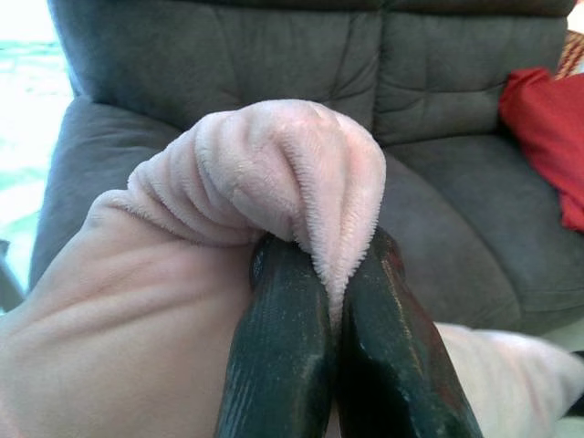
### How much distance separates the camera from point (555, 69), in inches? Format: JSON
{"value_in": 43}

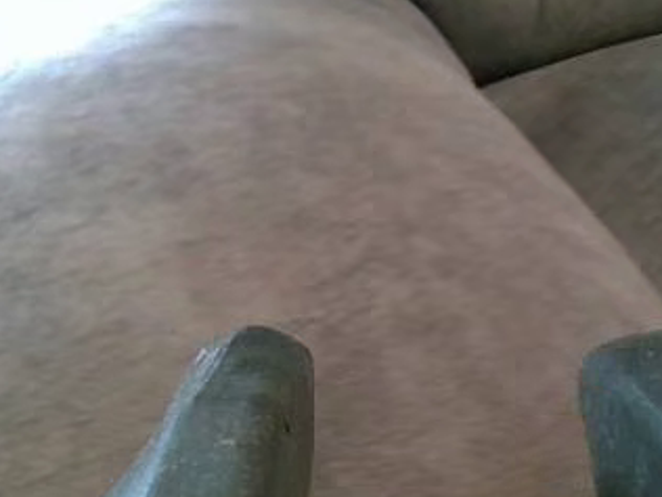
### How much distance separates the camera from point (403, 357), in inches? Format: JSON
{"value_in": 6}

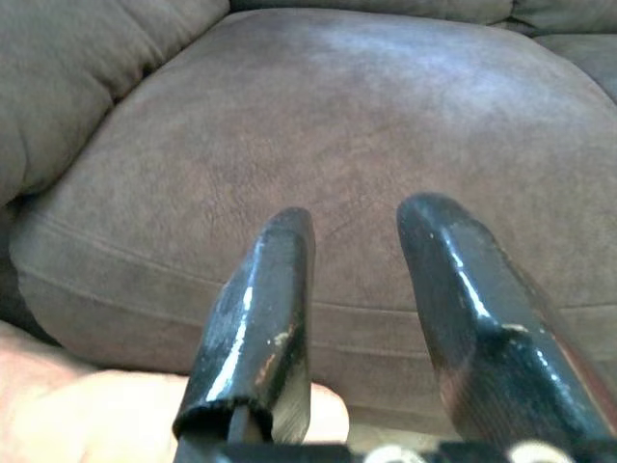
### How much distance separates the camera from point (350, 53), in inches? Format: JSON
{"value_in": 15}

